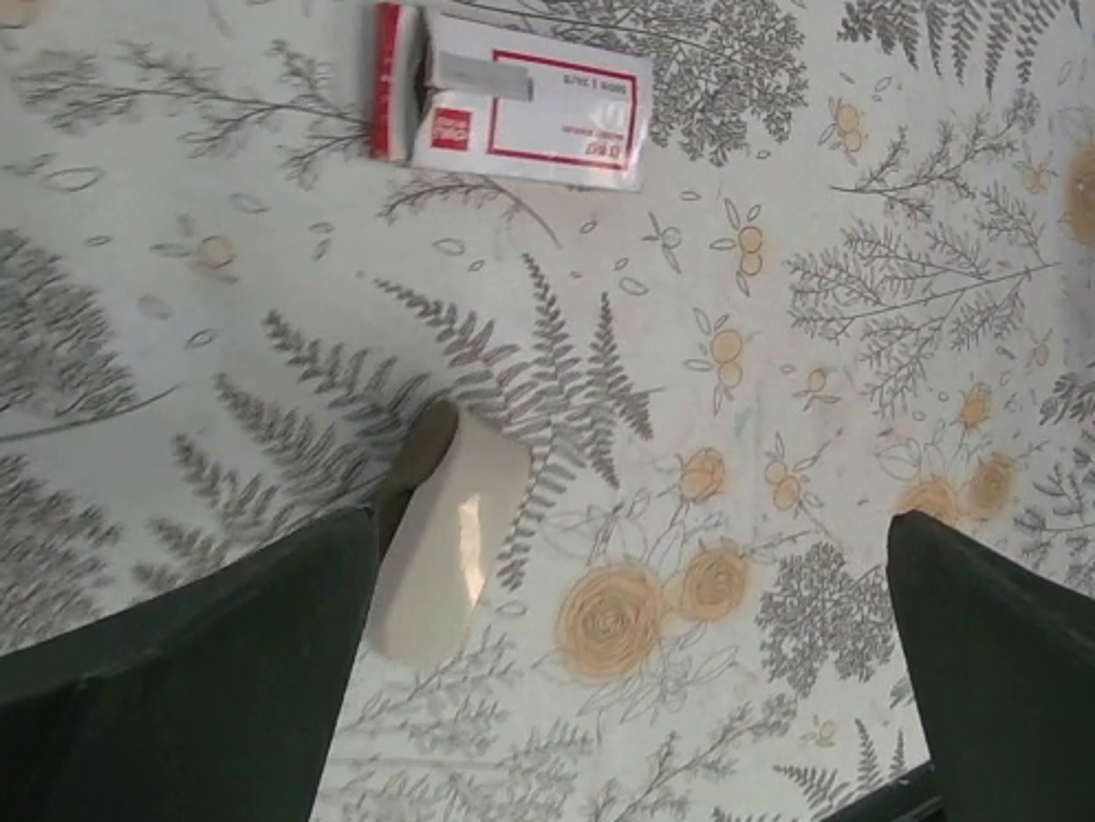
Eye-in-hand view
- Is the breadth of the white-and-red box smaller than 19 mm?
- No
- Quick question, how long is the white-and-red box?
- 74 mm
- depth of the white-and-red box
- 219 mm
